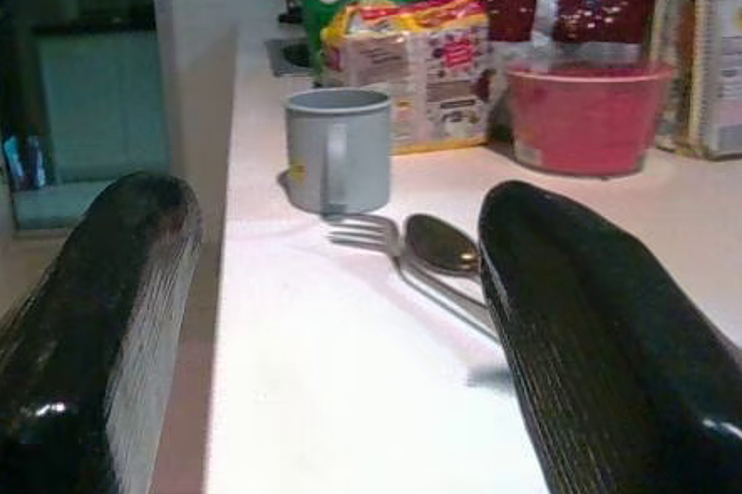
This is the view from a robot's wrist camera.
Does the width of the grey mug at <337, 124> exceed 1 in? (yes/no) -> Yes
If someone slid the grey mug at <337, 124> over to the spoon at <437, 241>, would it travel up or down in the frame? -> Down
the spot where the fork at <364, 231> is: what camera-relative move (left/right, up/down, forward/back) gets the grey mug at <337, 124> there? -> 0.7 in right, then 2.8 in down, then 0.5 in back
